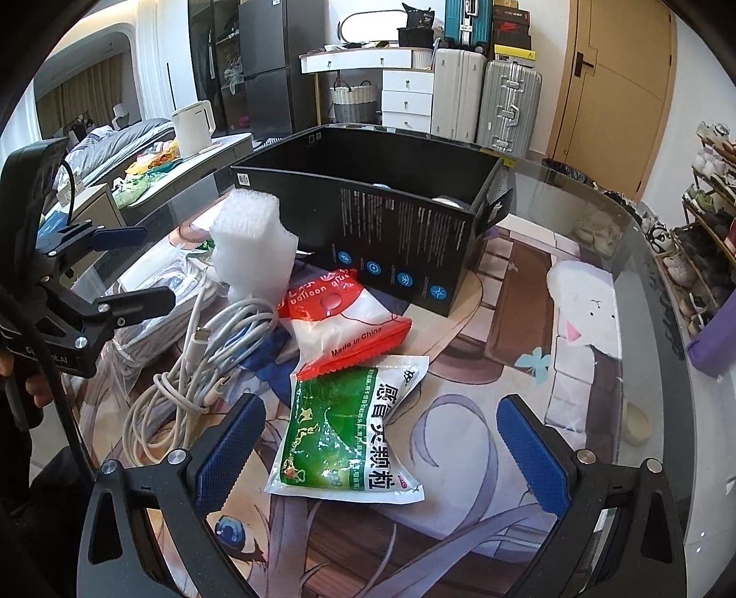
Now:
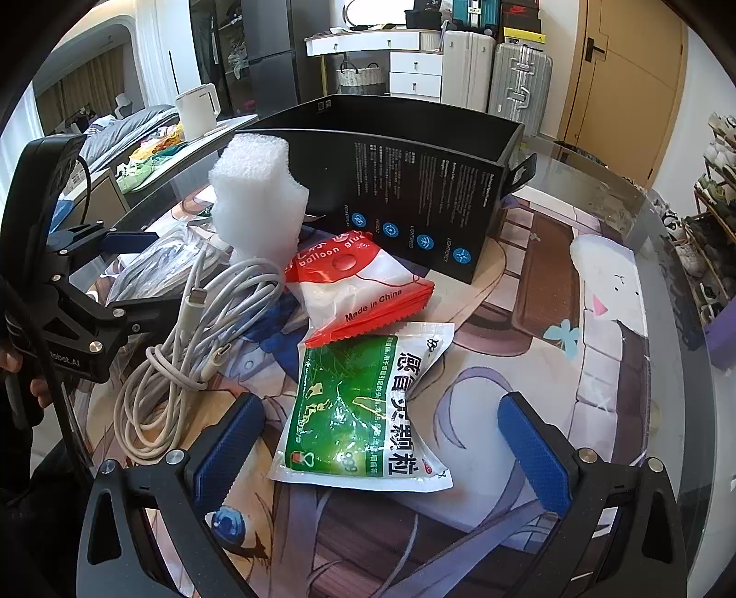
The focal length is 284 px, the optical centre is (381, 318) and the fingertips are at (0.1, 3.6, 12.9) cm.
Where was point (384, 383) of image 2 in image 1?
[365, 410]
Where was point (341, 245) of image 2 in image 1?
[328, 284]
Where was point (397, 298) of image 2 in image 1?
[377, 335]
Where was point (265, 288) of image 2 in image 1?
[261, 325]
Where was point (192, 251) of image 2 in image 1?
[191, 283]
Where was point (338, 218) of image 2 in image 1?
[326, 254]
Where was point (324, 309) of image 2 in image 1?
[313, 345]
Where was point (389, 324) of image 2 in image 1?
[370, 358]
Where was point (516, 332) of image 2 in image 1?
[488, 361]
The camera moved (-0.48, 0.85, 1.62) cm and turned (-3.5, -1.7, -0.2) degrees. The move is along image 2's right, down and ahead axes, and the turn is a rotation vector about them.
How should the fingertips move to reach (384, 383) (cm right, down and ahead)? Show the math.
In image 1: (365, 410)
Lens distortion: small
Without the rotation = (365, 410) rotated by (3.5, 1.7, 0.2) degrees = (373, 391)
Parallax in x = 373 - 384 = -11 px
Pixels from centre = 373 - 381 = -8 px
Depth = (focal length · move right - pixels from centre · move ahead) / parallax = (284 · (-0.48) - (-8) · 1.62) / (-11) = (-136.32 - (-12.96)) / (-11) = -123.36 / (-11) = 11.2 cm
Right of the camera = (x - centre x) · depth / focal length = (384 - 381) · 11.2 / 284 = 0.1 cm
Down from the camera = (y - centre y) · depth / focal length = (383 - 318) · 11.2 / 284 = 2.6 cm
Offset = (right, down, depth) - fingertips = (0.1, 2.6, 11.2) - (0.1, 3.6, 12.9) = (0.0, -1.0, -1.7) cm
Between the fingers? maybe
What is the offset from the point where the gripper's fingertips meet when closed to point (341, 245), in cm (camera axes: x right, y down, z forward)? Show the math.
In image 1: (328, 284)
Lens distortion: too large to triangulate
Depth ≈ 14.0 cm
Right of the camera ≈ -2.1 cm
Down from the camera ≈ -3.7 cm
Offset = (right, down, depth) - fingertips = (-2.1, -3.7, 14.0) - (0.1, 3.6, 12.9) = (-2.2, -7.3, 1.1) cm
Between the fingers? no
